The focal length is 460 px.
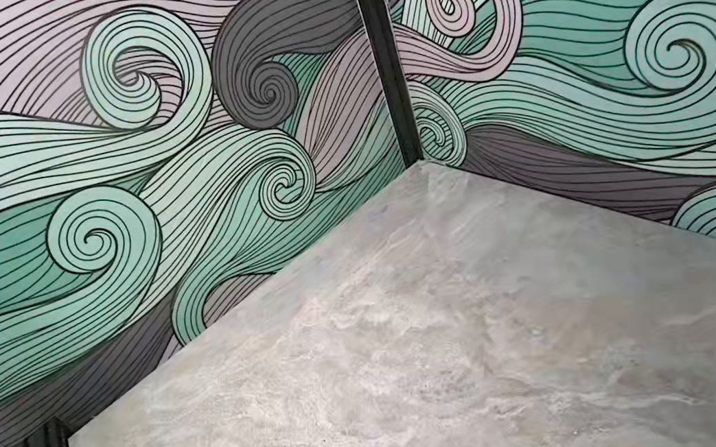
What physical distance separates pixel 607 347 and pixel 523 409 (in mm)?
107

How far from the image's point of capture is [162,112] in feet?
2.113

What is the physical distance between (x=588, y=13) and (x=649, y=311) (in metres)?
0.317

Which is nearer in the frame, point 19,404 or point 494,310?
point 494,310

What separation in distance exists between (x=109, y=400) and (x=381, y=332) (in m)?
0.453

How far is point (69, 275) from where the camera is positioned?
0.623 m

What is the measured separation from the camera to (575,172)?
67.0 cm

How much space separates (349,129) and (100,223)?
0.434 metres

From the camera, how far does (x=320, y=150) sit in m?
0.816

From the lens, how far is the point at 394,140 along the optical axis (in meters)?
0.912

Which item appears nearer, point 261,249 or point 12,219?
point 12,219

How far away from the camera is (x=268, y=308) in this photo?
69.4 cm

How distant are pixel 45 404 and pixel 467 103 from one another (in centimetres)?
77.3

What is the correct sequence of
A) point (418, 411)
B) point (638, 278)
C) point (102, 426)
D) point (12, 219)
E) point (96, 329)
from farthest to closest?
point (96, 329) > point (102, 426) > point (12, 219) > point (638, 278) > point (418, 411)

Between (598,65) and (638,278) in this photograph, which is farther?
(598,65)

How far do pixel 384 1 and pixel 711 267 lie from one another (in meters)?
0.576

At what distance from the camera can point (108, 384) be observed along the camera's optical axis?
691 mm

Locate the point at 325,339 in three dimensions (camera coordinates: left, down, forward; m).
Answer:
(0.044, 0.145, 0.606)

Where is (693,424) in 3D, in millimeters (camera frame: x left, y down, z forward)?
(-280, 159, 399)

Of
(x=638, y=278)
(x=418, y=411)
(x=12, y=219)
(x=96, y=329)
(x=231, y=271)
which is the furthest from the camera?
(x=231, y=271)

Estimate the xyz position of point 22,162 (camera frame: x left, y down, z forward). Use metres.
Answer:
(0.420, -0.071, 0.559)

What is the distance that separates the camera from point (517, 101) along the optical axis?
688 mm

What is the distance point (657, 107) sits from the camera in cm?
54.6
